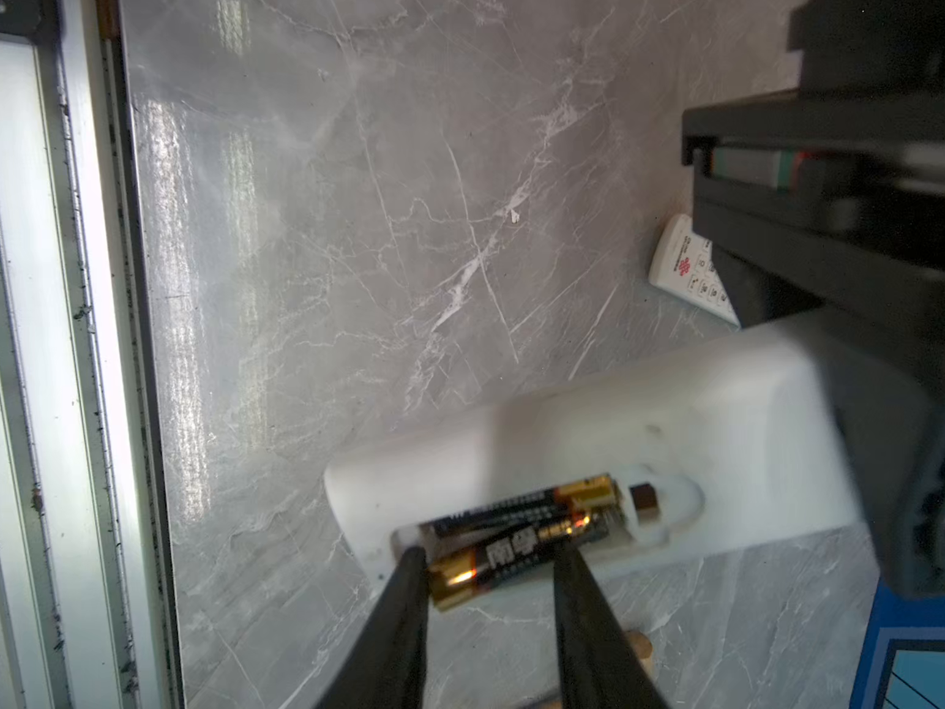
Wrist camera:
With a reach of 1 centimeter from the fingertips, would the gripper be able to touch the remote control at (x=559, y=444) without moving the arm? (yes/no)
no
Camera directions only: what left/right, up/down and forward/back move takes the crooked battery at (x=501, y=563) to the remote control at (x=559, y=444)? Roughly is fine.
1 centimeter to the right; 3 centimeters up; 1 centimeter back
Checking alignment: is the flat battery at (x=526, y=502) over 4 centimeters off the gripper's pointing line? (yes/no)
no
